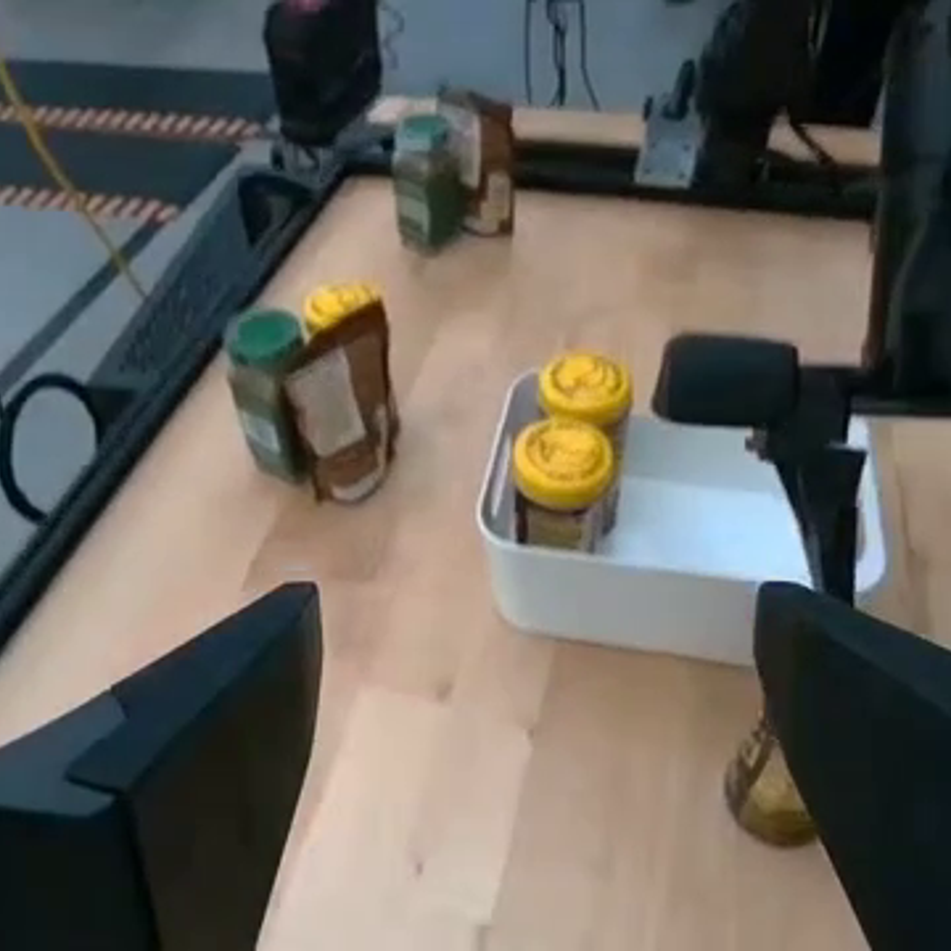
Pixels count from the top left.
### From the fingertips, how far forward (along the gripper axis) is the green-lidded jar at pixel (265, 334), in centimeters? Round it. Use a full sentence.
The along-axis distance from the fingertips to the green-lidded jar at pixel (265, 334) works out to 40cm.

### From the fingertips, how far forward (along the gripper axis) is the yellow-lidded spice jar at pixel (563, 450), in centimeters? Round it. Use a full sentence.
The along-axis distance from the fingertips to the yellow-lidded spice jar at pixel (563, 450) works out to 29cm.

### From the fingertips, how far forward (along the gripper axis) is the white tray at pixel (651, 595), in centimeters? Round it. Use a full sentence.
The along-axis distance from the fingertips to the white tray at pixel (651, 595) works out to 28cm.

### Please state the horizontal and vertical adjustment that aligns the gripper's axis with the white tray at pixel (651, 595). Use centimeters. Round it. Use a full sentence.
The sideways and vertical offset from the gripper's axis to the white tray at pixel (651, 595) is 8cm to the right and 14cm down.

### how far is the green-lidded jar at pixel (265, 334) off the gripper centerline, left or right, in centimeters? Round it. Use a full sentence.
To line the gripper up with the green-lidded jar at pixel (265, 334), it needs to move 12cm to the left.

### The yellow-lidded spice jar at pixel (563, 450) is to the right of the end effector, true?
yes

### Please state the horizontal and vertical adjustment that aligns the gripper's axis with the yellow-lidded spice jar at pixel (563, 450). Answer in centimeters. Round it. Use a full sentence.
The in-plane displacement from the gripper axis to the yellow-lidded spice jar at pixel (563, 450) amounts to 4cm to the right and 7cm down.

